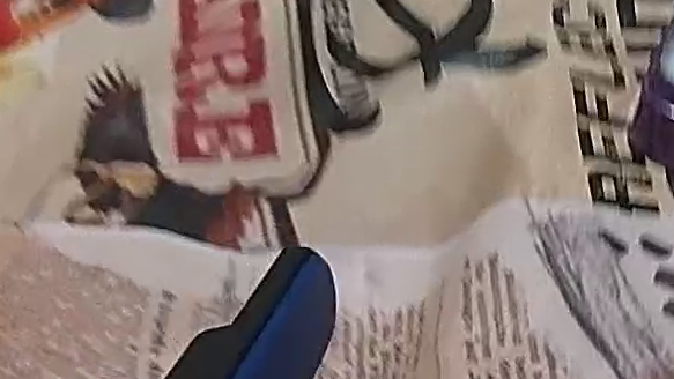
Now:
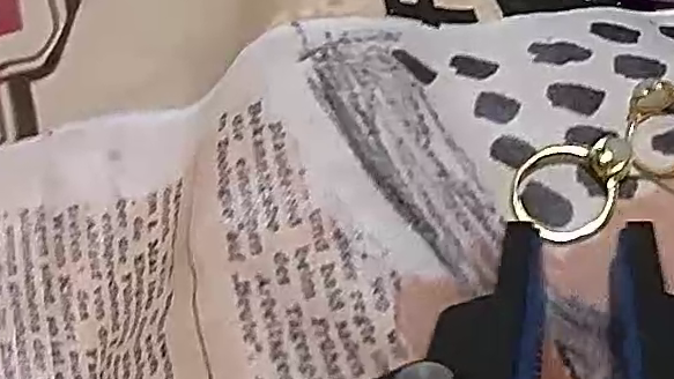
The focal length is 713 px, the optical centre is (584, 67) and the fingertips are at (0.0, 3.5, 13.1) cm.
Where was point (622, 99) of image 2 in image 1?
out of view
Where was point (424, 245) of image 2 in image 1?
[608, 366]
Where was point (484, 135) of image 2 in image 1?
[659, 296]
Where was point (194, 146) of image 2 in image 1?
[440, 279]
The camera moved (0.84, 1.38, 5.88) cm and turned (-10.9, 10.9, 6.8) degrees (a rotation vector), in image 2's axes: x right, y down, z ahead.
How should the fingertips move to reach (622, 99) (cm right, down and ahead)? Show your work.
Same point in image 1: out of view, so can't triangulate
Depth by eye ≈ 15.2 cm
Right of the camera = (x - centre x) × depth / focal length = (622 - 584) × 15.2 / 713 = 0.8 cm
Down from the camera = (y - centre y) × depth / focal length = (99 - 67) × 15.2 / 713 = 0.7 cm
Offset = (right, down, depth) - fingertips = (0.8, 0.7, 15.2) - (0.0, 3.5, 13.1) = (0.8, -2.8, 2.1) cm
Would closing now pinch that exact spot? no
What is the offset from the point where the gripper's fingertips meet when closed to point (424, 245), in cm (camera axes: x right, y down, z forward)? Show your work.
Same point in image 1: (608, 366)
Lens distortion: too large to triangulate
Depth by eye ≈ 11.7 cm
Right of the camera = (x - centre x) × depth / focal length = (424 - 584) × 11.7 / 713 = -2.6 cm
Down from the camera = (y - centre y) × depth / focal length = (245 - 67) × 11.7 / 713 = 2.9 cm
Offset = (right, down, depth) - fingertips = (-2.6, 2.9, 11.7) - (0.0, 3.5, 13.1) = (-2.6, -0.6, -1.4) cm
Would closing now pinch that exact spot? maybe
